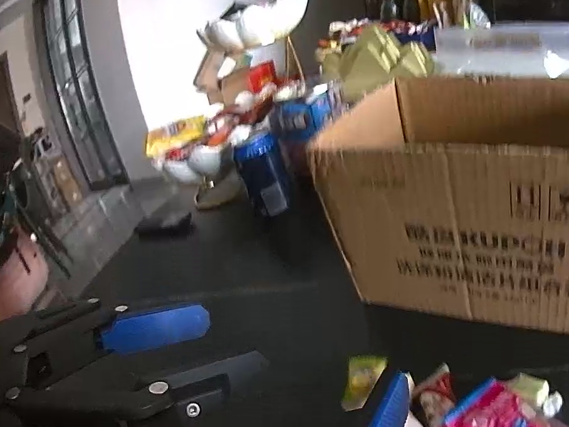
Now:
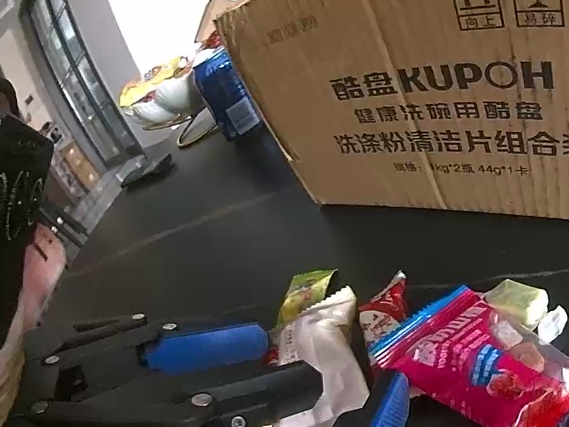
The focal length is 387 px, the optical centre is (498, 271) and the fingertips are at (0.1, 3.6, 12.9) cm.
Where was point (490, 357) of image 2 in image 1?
[522, 424]
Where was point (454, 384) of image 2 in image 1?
out of view
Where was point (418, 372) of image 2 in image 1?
out of view
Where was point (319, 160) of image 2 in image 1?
[375, 272]
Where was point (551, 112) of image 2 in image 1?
[560, 270]
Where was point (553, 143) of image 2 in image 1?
[558, 288]
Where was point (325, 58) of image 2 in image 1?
[405, 209]
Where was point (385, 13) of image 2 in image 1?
[460, 194]
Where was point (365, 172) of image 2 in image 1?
[414, 287]
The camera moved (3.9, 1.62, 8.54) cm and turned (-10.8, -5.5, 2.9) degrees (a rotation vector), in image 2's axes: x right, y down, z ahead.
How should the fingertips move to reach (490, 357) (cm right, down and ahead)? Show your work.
In image 1: (522, 424)
Lens distortion: small
Corrected for the turn = (522, 424) rotated by (10.8, 5.5, -2.9) degrees = (563, 344)
Parallax in x = 563 - 490 = 73 px
Pixels from centre = 563 - 498 = 65 px
Depth = (focal length * move right - pixels from centre * move ahead) / parallax = (387 * 3.9 - 65 * 8.54) / 73 = (1509.3 - 555.1) / 73 = 954.2 / 73 = 13.1 cm
Right of the camera = (x - centre x) * depth / focal length = (490 - 498) * 13.1 / 387 = -0.3 cm
Down from the camera = (y - centre y) * depth / focal length = (357 - 271) * 13.1 / 387 = 2.9 cm
From the fingertips = (right, down, depth) - fingertips = (-0.3, 2.9, 13.1) - (0.1, 3.6, 12.9) = (-0.4, -0.7, 0.2) cm
Between the fingers? yes
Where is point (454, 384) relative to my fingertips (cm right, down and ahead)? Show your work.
In image 1: out of view, so can't triangulate
Depth: about 12.9 cm
Right of the camera = (x - centre x) * depth / focal length = (454 - 498) * 12.9 / 387 = -1.5 cm
Down from the camera = (y - centre y) * depth / focal length = (384 - 271) * 12.9 / 387 = 3.8 cm
From the fingertips = (right, down, depth) - fingertips = (-1.5, 3.8, 12.9) - (0.1, 3.6, 12.9) = (-1.6, 0.2, 0.0) cm
Between the fingers? yes
